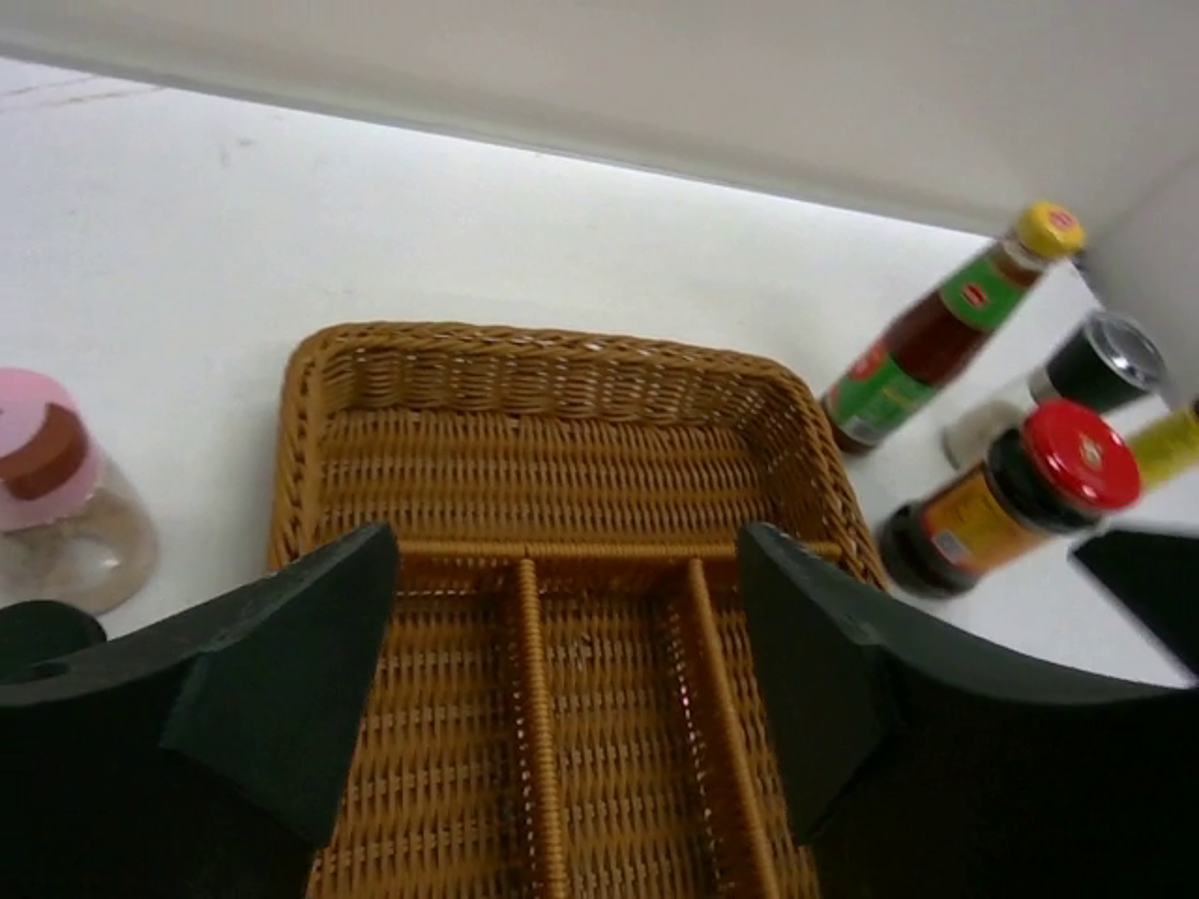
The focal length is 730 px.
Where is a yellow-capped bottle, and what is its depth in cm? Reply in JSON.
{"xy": [926, 347], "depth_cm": 42.6}
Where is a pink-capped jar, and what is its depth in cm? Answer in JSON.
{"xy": [77, 532], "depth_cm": 27.2}
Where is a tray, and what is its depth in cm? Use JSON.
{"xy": [534, 729], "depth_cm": 28.8}
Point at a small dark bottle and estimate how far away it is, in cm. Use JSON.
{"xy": [1055, 472], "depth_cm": 35.3}
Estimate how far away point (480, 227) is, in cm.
51.7
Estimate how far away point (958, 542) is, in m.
0.413
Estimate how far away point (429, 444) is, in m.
0.399
